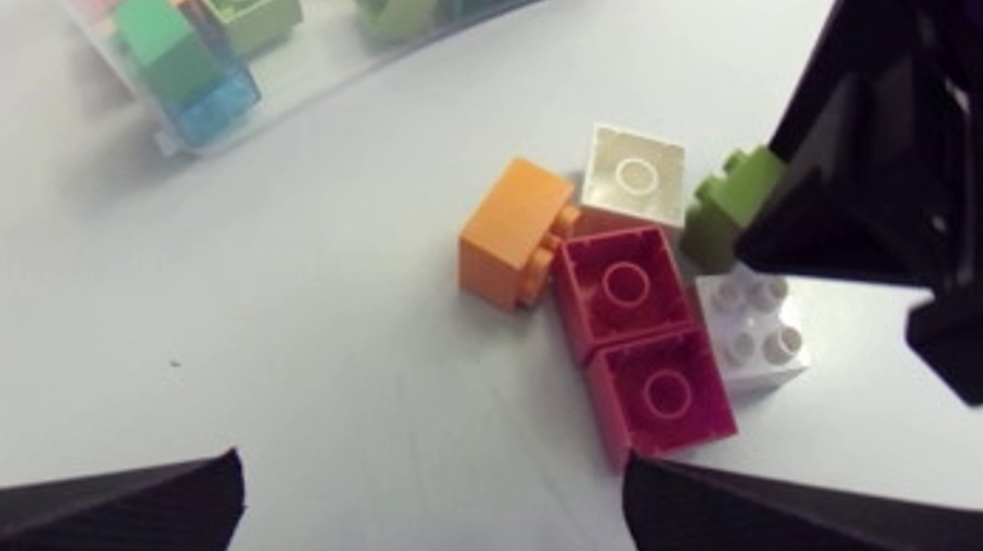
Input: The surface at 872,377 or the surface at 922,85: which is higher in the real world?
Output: the surface at 922,85
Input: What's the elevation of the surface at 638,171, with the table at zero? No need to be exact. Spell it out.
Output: two centimetres
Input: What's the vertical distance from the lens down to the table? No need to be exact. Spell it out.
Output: eighteen centimetres
